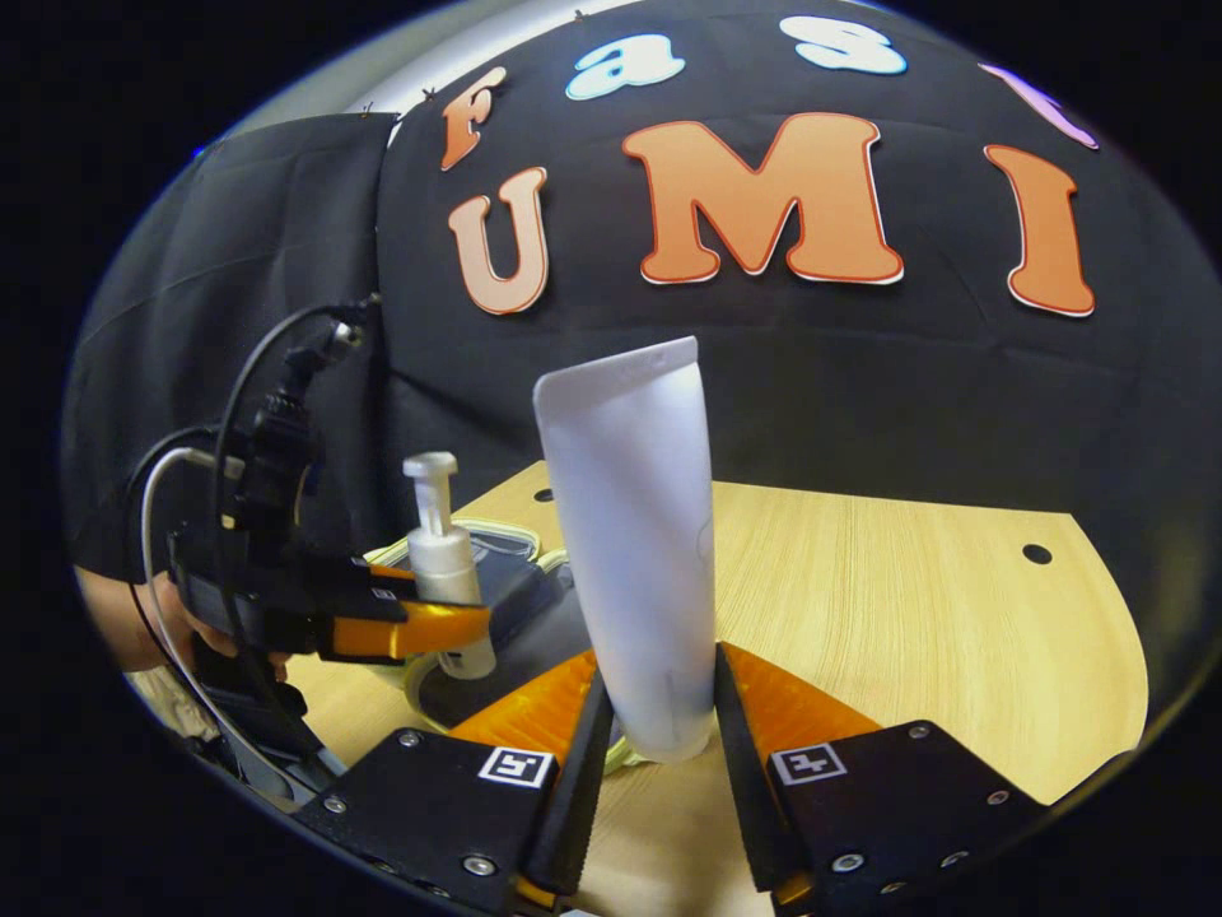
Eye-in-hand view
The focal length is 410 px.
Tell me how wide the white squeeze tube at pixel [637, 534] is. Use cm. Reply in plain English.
3.4 cm, roughly.
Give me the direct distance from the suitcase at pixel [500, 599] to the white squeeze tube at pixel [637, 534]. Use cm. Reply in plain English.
The distance is about 38.0 cm.
